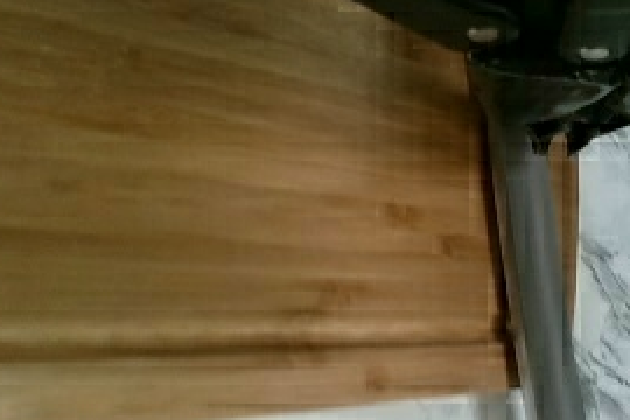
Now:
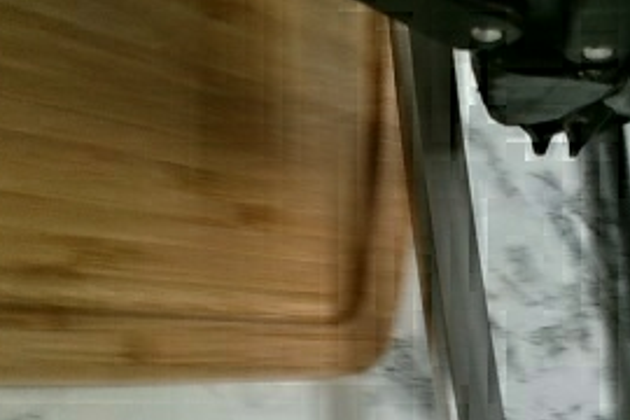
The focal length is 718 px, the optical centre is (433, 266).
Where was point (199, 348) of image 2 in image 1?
[419, 371]
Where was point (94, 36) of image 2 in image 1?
[320, 93]
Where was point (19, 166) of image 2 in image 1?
[275, 221]
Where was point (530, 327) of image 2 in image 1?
out of view
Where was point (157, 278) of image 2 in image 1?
[383, 311]
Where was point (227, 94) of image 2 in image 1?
[424, 133]
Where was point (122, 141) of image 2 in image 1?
[348, 188]
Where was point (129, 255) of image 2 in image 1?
[361, 292]
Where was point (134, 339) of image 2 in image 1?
[370, 367]
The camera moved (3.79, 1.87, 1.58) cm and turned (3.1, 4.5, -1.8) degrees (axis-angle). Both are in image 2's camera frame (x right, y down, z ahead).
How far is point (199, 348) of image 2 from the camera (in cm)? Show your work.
Match in image 1: (419, 371)
Lens distortion: small
Corrected for the turn = (419, 371) rotated by (-3.1, -4.5, 1.8) degrees = (358, 410)
Shift in x = 358 - 199 = 159 px
Pixels from centre = 358 - 433 = -75 px
Depth = (focal length * move right - pixels from centre * move ahead) / shift = (718 * 3.79 - (-75) * 1.58) / 159 = (2721.22 - (-118.5)) / 159 = 2839.72 / 159 = 17.9 cm
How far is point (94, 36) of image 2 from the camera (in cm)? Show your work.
Match in image 1: (320, 93)
Lens distortion: small
Corrected for the turn = (320, 93) rotated by (-3.1, -4.5, 1.8) degrees = (268, 127)
Shift in x = 268 - 94 = 174 px
Pixels from centre = 268 - 433 = -165 px
Depth = (focal length * move right - pixels from centre * move ahead) / shift = (718 * 3.79 - (-165) * 1.58) / 174 = (2721.22 - (-260.7)) / 174 = 2981.92 / 174 = 17.1 cm
